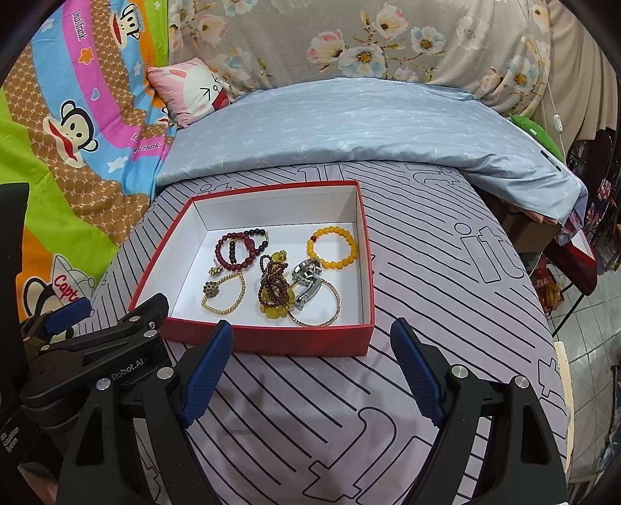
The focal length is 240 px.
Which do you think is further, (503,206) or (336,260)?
(503,206)

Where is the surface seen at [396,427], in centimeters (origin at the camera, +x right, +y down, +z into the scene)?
(7.1, 13.8, 15.6)

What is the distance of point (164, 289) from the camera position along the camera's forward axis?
0.814 feet

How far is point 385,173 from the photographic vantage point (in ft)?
1.32

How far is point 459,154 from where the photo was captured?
0.39 m

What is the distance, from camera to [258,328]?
0.17 m

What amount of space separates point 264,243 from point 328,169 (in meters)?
0.21

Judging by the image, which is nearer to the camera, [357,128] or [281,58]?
[357,128]

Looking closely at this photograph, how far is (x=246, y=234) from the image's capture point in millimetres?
323

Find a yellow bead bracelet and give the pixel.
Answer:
[332,248]

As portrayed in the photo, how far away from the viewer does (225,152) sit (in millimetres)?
481

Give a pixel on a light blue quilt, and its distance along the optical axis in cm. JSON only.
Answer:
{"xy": [349, 128], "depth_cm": 49.7}

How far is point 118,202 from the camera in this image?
0.43 meters

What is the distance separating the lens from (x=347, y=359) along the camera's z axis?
206 mm

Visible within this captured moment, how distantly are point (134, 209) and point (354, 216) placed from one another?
1.622ft

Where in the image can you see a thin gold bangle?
(322,307)

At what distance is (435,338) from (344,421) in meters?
0.11

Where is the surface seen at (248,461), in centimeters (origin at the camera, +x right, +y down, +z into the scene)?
(-5.4, 17.1, 14.8)

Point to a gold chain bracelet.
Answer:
[225, 293]

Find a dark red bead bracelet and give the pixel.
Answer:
(243, 250)

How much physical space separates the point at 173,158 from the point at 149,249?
0.34 m

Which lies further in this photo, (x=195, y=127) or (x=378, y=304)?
(x=195, y=127)
